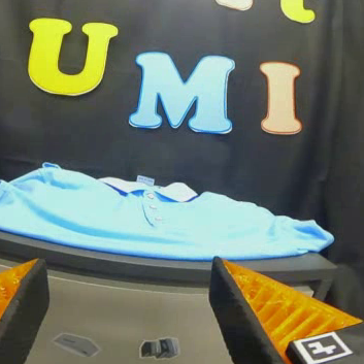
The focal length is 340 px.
| dist pixel (x=326, y=51) to the grey cabinet-like worktop near (x=130, y=324) | 1.401 m. |
| lens-to-pixel (x=92, y=337) distance | 0.309 m. |
| the grey cabinet-like worktop near (x=130, y=324) camera depth | 0.310 m. |
| depth at pixel (x=70, y=168) | 1.170 m. |
| excess range of pixel (x=326, y=51) relative to pixel (x=169, y=215) | 0.835 m. |
| pixel (x=355, y=92) distance from lens | 1.204 m. |
| pixel (x=169, y=215)–pixel (x=83, y=124) distance | 0.867 m. |
| camera range to pixel (x=83, y=124) | 1.165 m. |
